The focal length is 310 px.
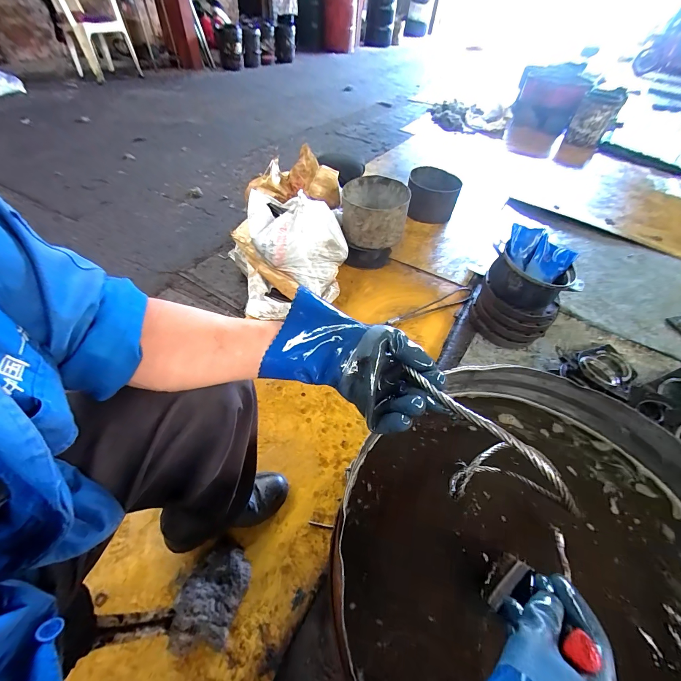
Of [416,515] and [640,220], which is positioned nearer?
[416,515]

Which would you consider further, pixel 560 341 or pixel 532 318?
pixel 560 341

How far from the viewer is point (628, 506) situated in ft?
1.626

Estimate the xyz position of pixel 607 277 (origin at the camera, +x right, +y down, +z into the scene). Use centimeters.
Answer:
(120.2, -28.4, 140.0)

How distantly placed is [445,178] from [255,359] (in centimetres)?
160.9

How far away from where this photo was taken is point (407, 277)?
1374mm

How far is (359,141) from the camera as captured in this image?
219.2 centimetres

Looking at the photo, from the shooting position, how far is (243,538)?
737 mm

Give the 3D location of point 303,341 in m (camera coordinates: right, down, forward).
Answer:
(-0.043, 0.001, 0.364)

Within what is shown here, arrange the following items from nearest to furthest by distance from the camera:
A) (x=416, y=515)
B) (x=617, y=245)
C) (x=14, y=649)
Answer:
(x=14, y=649), (x=416, y=515), (x=617, y=245)

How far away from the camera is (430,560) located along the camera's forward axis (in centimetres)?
43.9

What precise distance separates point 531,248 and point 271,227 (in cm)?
88.4

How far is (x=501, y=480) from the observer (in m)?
0.513

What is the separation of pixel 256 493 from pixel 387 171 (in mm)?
1901

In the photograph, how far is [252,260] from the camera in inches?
46.46

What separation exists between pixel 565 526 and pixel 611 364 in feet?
2.659

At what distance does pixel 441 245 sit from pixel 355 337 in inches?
52.83

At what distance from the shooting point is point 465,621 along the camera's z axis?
1.283 ft

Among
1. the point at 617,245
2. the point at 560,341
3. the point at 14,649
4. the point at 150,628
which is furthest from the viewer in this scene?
the point at 617,245

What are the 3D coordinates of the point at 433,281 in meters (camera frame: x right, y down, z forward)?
(0.414, -0.262, 1.385)

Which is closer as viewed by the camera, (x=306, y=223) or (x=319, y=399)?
(x=319, y=399)

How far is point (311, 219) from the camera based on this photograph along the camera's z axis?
115.6 centimetres

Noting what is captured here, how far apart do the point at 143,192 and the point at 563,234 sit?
7.201 feet
